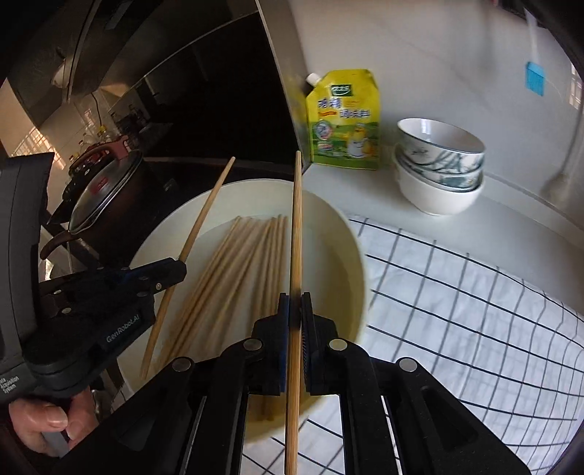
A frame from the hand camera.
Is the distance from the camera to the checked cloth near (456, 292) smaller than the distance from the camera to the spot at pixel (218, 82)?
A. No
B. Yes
B
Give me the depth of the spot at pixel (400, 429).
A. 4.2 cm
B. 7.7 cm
A
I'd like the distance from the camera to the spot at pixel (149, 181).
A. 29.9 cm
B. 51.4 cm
A
